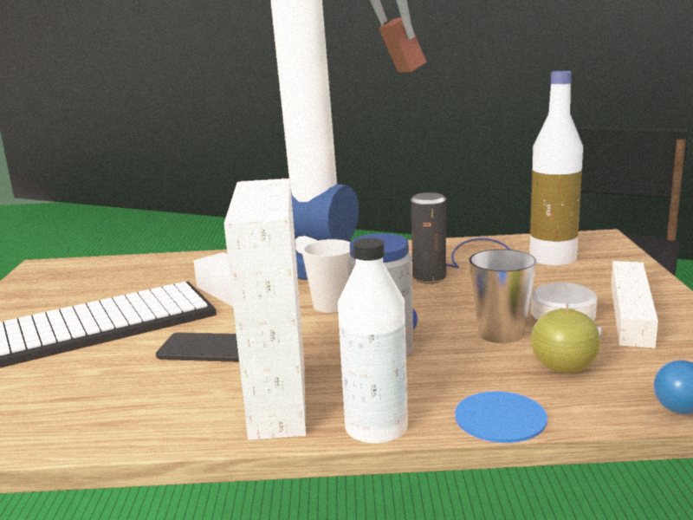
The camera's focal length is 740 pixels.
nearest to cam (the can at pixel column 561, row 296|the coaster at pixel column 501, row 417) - The coaster
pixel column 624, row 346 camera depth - 92 cm
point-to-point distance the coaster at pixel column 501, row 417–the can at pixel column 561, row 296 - 27 cm
